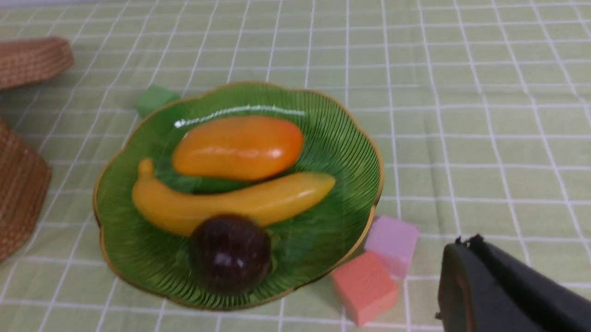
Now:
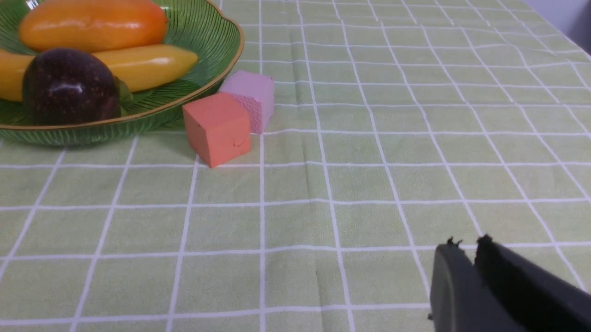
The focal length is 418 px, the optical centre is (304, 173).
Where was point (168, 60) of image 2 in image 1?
[308, 192]
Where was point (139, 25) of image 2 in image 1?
[279, 151]
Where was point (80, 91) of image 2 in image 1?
[241, 265]
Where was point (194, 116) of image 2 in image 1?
[345, 291]
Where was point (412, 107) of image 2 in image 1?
[574, 241]
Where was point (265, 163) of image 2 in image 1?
[412, 323]
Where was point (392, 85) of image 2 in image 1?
[549, 202]
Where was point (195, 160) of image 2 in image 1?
[342, 314]
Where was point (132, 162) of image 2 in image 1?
[284, 314]
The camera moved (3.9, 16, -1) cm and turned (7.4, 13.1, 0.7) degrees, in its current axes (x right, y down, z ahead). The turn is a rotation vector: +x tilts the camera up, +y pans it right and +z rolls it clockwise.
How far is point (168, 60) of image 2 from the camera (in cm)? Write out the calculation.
Match in image 1: (308, 192)
Lens distortion: small
Without the rotation = (308, 192) rotated by (-7.4, -13.1, -0.7) degrees = (211, 249)
Disparity in y = 249 - 60 = 189 px
Pixels from centre = 249 - 173 = 76 px
Depth = (focal length × move down - pixels from centre × move ahead) / disparity = (418 × 16 - 76 × (-1)) / 189 = (6688 - (-76)) / 189 = 6764 / 189 = 35.8 cm
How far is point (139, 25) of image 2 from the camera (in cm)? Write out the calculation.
Match in image 1: (279, 151)
Lens distortion: small
Without the rotation = (279, 151) rotated by (-7.4, -13.1, -0.7) degrees = (180, 206)
Disparity in y = 206 - 25 = 181 px
Pixels from centre = 206 - 173 = 33 px
Depth = (focal length × move down - pixels from centre × move ahead) / disparity = (418 × 16 - 33 × (-1)) / 181 = (6688 - (-33)) / 181 = 6721 / 181 = 37.1 cm
